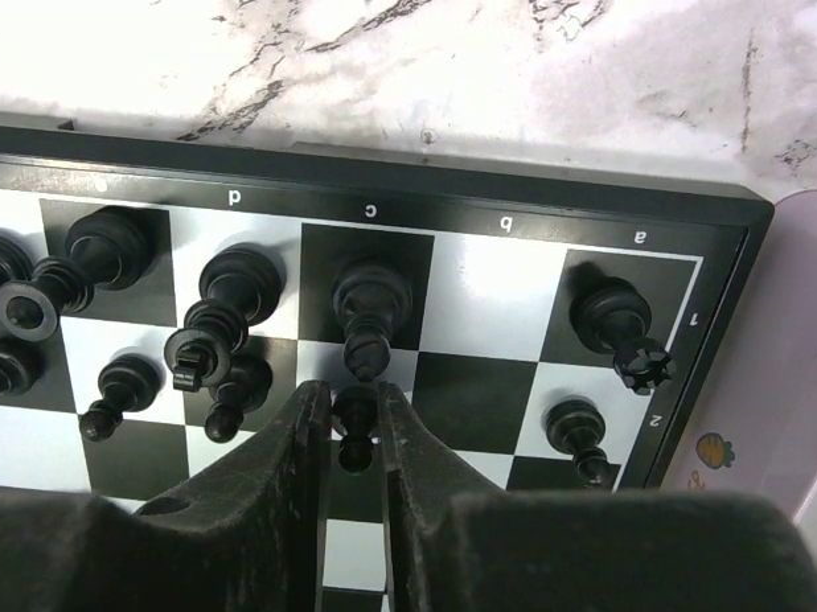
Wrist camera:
> In the direction the fingers point, how far is the board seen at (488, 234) ahead of the jaws? Tell me briefly.
0.8 inches in the pointing direction.
> Is the board left or right of the robot hand? Answer in a sentence.
Pretty sure it's right.
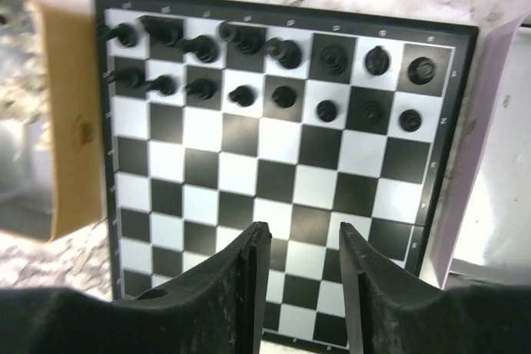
> In the direction the fingers point, how far is the black pawn seen at (409, 118) ahead of the jaws? Tell me briefly.
4.1 inches in the pointing direction.
> Is the black pawn seen at (409, 118) left or right of the robot hand? Answer in a sentence.
Pretty sure it's right.
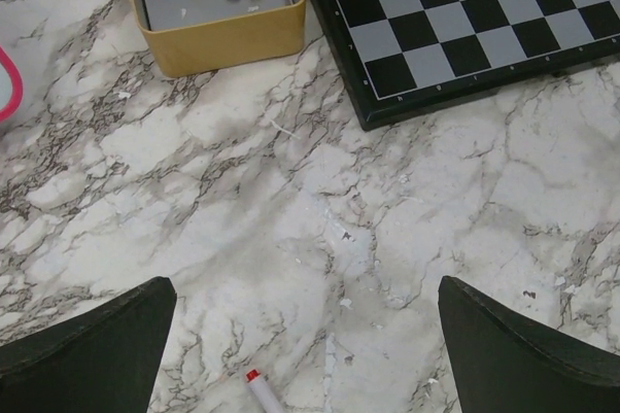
> In the direction the fingers point, how far is the board seen at (439, 38) ahead of the jaws? Tell me briefly.
10.0 inches in the pointing direction.
> Is the board seen at (439, 38) left or right of the robot hand? Answer in a sentence.
Pretty sure it's right.
